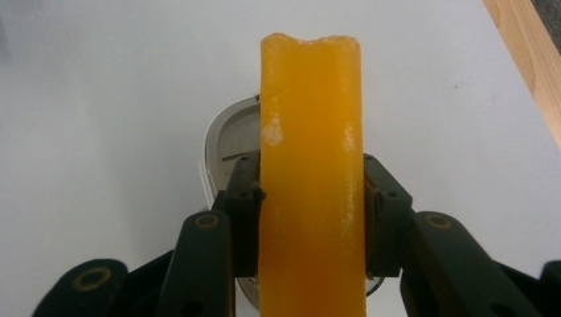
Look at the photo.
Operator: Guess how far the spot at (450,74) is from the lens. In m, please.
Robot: approx. 0.224m
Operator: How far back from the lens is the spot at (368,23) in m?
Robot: approx. 0.228m
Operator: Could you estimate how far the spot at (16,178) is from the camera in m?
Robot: approx. 0.203m
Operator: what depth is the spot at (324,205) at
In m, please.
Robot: approx. 0.083m
